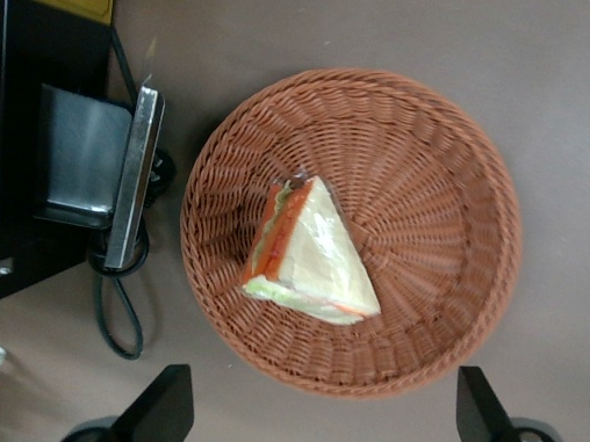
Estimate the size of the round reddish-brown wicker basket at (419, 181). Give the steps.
Actual size ≈ 28.9 cm
Opposite edges: (181, 233), (519, 233)
Apparent size = 519 - 181 = 338 px
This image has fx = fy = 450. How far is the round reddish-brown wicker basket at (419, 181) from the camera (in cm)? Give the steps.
Distance from the camera = focal length * actual size / apparent size = 450 * 28.9 / 338 = 38.5 cm
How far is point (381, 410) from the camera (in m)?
0.48
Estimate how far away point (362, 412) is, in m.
0.48
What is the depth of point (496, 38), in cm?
38.8
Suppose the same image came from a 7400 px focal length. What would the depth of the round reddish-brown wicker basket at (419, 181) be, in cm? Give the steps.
Distance from the camera = focal length * actual size / apparent size = 7400 * 28.9 / 338 = 632.7 cm
